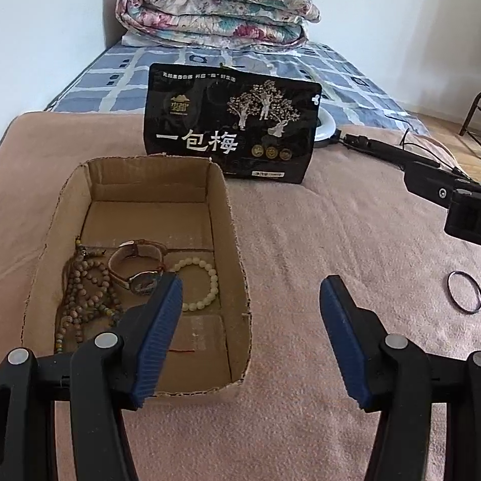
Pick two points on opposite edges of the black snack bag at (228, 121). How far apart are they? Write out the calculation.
True span ~ 23.4 cm
Edge pixels: (145, 108), (314, 135)
Span in pixels = sqrt((314 - 145)**2 + (135 - 108)**2) = 171 px
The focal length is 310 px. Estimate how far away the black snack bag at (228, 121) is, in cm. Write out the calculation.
Depth = focal length * true span / span in pixels = 310 * 23.4 / 171 = 42.4 cm
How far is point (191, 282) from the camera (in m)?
0.303
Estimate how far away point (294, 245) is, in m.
0.367
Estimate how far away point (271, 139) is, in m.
0.424
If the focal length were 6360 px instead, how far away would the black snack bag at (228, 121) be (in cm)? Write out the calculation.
Depth = focal length * true span / span in pixels = 6360 * 23.4 / 171 = 870.3 cm
